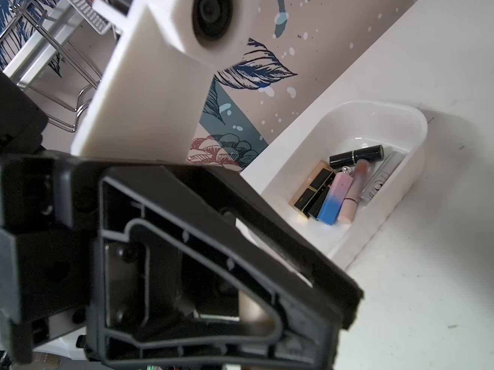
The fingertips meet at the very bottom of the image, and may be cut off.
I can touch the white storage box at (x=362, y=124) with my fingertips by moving 14.7 cm right, 2.9 cm up and 33.6 cm forward.
